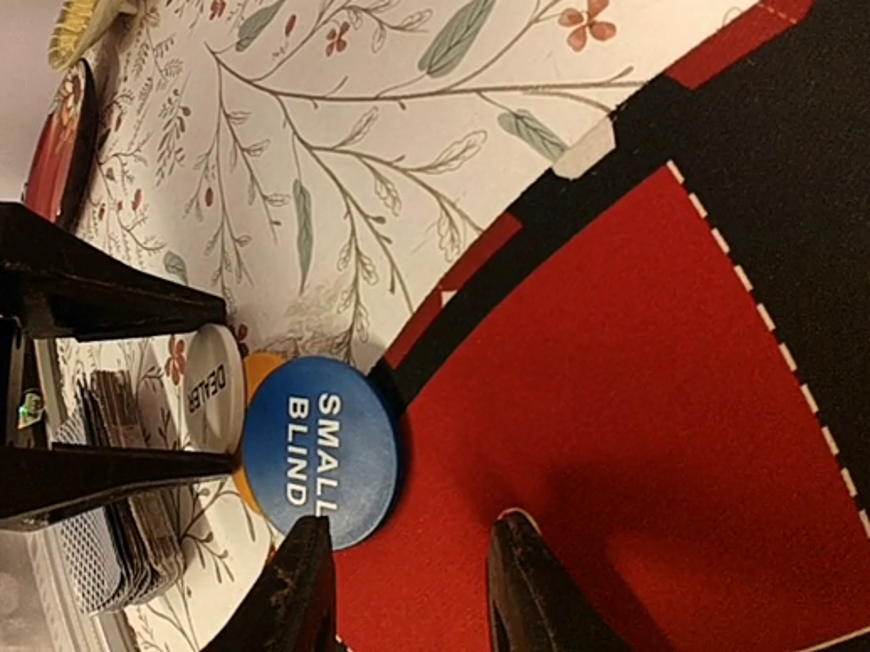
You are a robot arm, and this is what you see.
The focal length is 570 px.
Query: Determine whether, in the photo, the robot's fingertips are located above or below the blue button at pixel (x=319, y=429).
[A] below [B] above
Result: A
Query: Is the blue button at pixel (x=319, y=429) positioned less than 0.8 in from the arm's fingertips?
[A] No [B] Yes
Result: A
